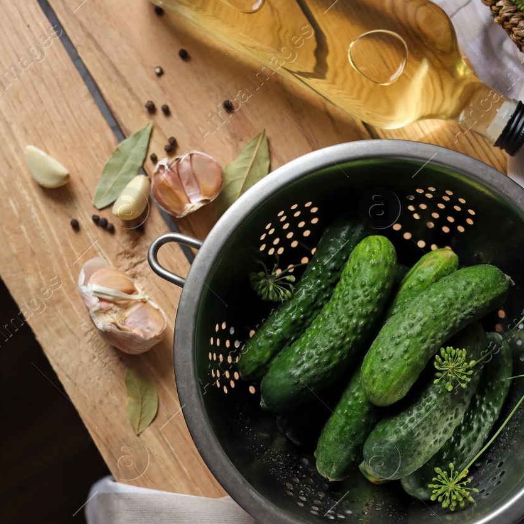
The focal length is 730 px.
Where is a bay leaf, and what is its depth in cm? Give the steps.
Pixel: (244, 171)
Endpoints: (216, 215), (267, 136)
Span in the image = √((267 - 216)² + (215 - 136)²) = 94 px
Physical span ≈ 5.5 cm
Depth = focal length · physical span / span in the image = 730 · 5.5 / 94 = 42.7 cm
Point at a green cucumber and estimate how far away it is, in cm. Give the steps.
Pixel: (354, 397)
Endpoints: (323, 475), (440, 248)
Span in the image = √((440 - 323)² + (475 - 248)²) = 255 px
Physical span ≈ 13.1 cm
Depth = focal length · physical span / span in the image = 730 · 13.1 / 255 = 37.5 cm
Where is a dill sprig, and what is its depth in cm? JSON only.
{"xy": [459, 479], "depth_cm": 36.6}
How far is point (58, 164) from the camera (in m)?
0.427
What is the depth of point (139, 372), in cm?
43.6
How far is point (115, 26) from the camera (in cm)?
43.3
